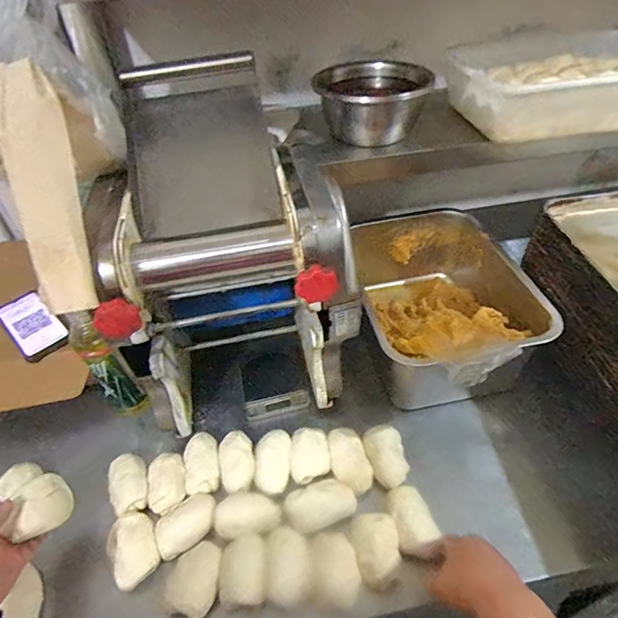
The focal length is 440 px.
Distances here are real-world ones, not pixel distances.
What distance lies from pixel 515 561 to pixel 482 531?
49 millimetres

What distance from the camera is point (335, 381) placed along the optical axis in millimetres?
678

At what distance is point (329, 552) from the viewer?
529mm

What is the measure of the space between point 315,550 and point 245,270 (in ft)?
1.144

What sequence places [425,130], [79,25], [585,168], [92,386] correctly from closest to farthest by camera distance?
[79,25] < [92,386] < [425,130] < [585,168]

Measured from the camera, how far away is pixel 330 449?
63.4 centimetres

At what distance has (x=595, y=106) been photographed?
660 millimetres

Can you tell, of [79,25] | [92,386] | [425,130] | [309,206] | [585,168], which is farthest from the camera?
[585,168]

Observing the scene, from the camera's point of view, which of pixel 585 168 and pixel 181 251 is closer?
pixel 181 251

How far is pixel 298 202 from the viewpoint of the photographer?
495 millimetres

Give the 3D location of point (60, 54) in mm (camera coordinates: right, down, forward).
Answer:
(-296, -303, 528)

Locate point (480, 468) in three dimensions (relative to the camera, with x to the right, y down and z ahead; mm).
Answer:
(243, 226, 629)

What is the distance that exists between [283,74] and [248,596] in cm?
86.1

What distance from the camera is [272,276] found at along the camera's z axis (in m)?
0.542

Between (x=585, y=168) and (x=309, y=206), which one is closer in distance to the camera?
(x=309, y=206)

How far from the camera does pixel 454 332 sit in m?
0.644

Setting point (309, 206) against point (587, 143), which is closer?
point (309, 206)

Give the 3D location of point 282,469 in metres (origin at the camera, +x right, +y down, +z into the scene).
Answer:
(-0.037, 0.227, 0.624)

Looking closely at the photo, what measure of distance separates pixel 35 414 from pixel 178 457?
0.244m

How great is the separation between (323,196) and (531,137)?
398 mm

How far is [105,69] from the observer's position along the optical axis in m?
0.666

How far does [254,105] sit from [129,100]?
17.5cm

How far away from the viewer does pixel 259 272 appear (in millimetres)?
532
